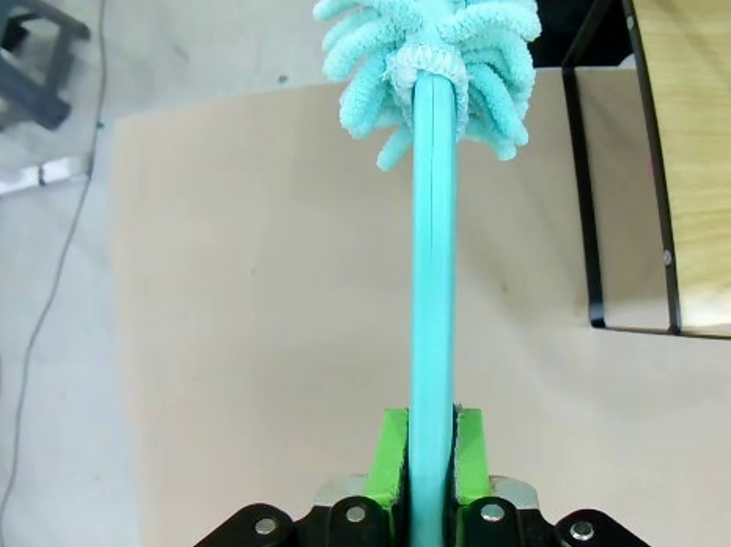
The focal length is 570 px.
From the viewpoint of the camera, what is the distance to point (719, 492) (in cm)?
37.8

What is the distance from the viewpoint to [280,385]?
429mm

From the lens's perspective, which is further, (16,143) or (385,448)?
(16,143)

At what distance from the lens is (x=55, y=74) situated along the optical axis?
145.3cm

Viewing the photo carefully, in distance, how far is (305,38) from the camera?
142.7 cm

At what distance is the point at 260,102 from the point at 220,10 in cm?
123.4

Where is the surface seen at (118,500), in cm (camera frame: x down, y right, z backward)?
(60.2, -67.7, -136.0)

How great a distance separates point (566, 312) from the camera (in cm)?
40.6

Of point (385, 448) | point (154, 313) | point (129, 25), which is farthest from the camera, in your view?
point (129, 25)

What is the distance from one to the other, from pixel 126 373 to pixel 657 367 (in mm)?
427

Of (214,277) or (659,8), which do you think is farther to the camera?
(214,277)

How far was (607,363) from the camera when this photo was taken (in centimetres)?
39.9

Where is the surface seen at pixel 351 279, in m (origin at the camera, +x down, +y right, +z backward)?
(0.004, -0.011, -0.427)

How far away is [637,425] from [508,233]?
18.0 centimetres

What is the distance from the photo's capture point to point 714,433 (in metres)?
0.38

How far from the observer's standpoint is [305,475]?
42.2cm

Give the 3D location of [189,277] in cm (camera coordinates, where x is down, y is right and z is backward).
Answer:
(0.3, -14.1, -44.4)

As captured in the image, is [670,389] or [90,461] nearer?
[670,389]

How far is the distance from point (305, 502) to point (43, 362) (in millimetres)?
1329

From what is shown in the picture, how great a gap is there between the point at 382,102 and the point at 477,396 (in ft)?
1.01

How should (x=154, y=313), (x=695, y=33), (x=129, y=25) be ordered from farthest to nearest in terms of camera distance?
(x=129, y=25) → (x=154, y=313) → (x=695, y=33)

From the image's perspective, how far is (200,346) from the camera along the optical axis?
17.27 inches

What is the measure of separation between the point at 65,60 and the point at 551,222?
161.8 centimetres
